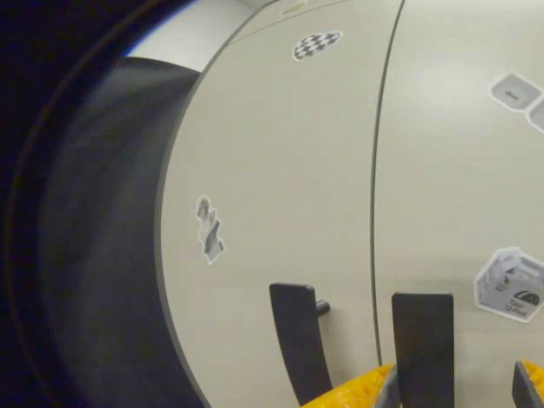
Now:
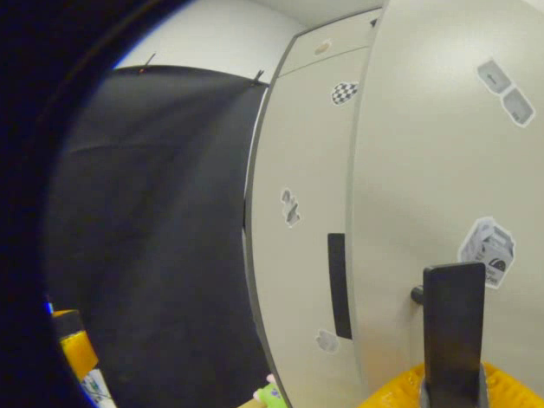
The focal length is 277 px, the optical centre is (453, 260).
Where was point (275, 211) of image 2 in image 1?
[190, 237]
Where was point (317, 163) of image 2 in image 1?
[254, 146]
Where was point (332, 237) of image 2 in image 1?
[277, 287]
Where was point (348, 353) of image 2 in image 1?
out of view
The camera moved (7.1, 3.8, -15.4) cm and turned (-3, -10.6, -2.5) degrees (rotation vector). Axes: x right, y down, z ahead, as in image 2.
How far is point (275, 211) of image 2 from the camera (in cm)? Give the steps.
In image 1: (190, 237)
Lens distortion: too large to triangulate
Depth ≈ 35.1 cm
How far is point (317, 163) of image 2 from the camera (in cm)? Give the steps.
In image 1: (254, 146)
Lens distortion: too large to triangulate
Depth ≈ 32.6 cm
